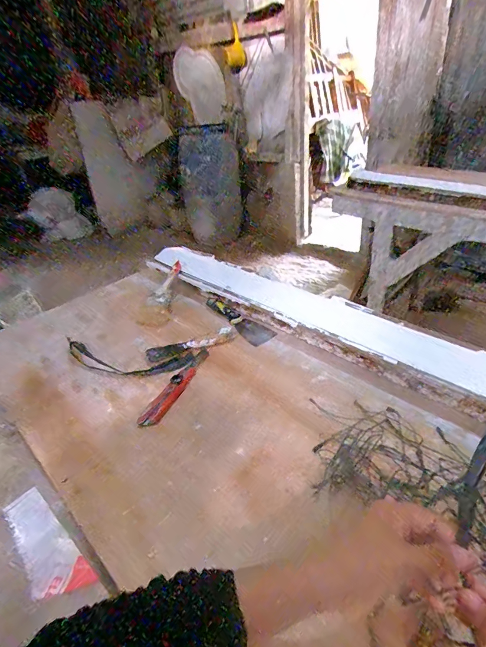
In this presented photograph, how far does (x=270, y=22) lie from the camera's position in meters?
2.25

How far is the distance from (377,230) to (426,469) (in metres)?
1.15

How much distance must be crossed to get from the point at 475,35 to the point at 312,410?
80.49 inches

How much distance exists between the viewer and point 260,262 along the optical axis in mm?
2750

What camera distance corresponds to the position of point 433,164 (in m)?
1.93

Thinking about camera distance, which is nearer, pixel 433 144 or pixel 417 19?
pixel 417 19

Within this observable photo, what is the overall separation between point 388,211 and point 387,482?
115.4cm

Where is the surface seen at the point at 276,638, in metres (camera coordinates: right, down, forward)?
(0.030, 0.288, 0.329)

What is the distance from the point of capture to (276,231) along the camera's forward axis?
9.299 ft

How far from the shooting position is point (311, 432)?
20.37 inches

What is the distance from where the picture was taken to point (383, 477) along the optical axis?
45.0 cm

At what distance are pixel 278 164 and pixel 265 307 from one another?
2.29m

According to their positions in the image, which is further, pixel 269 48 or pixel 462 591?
pixel 269 48

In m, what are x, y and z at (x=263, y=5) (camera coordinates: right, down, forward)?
(0.130, -1.973, 2.232)

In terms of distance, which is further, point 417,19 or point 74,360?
point 417,19

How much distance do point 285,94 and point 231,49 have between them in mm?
476

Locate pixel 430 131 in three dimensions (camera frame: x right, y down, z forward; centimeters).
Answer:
(97.9, -100.3, 187.6)

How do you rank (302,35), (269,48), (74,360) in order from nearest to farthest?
(74,360) → (302,35) → (269,48)

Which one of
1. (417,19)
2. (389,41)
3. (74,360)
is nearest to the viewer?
(74,360)

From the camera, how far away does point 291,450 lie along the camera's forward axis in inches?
19.43

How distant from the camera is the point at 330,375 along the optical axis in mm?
617

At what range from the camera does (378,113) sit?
2041mm

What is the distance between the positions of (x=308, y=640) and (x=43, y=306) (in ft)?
2.53
